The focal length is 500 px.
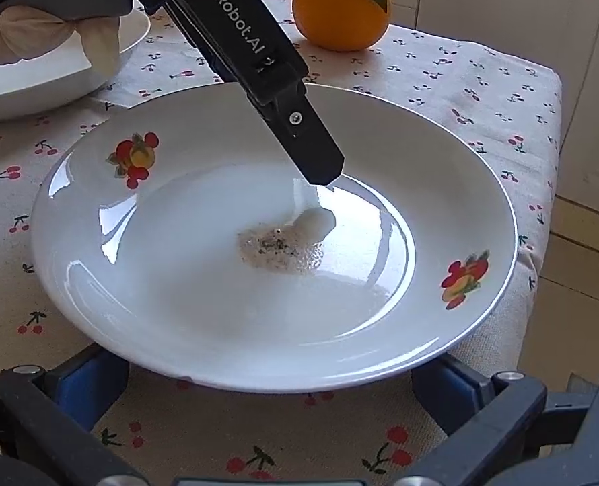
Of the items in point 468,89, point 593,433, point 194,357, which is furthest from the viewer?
point 468,89

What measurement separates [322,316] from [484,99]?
0.835 feet

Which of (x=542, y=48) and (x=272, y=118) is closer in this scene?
(x=272, y=118)

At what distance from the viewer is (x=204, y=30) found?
0.465 ft

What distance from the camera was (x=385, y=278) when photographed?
0.189 m

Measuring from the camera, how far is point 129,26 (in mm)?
332

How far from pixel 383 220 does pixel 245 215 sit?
0.193 ft

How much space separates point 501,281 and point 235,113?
0.156 meters

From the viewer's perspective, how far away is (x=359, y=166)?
0.237 m

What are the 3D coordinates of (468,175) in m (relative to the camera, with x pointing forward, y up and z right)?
(0.205, 0.028, 0.072)

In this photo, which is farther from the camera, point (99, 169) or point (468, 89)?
point (468, 89)

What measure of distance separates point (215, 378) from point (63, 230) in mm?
94

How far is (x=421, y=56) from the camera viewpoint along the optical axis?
0.400 metres

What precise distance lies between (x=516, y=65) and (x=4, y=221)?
1.380ft

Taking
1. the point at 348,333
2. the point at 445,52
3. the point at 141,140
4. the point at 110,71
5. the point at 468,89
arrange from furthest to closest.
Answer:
the point at 445,52 → the point at 468,89 → the point at 141,140 → the point at 110,71 → the point at 348,333

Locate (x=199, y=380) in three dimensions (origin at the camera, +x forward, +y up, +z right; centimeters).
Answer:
(10.8, -3.1, -2.2)

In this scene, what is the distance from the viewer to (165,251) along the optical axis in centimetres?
19.1

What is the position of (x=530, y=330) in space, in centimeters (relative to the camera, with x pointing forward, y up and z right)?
(88.7, -17.0, 44.6)

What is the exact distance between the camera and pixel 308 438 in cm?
14.2

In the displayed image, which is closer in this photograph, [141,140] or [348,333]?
[348,333]

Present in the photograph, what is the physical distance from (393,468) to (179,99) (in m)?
0.189

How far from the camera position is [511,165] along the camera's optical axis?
27.7 centimetres

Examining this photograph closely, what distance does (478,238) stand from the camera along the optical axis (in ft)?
0.598
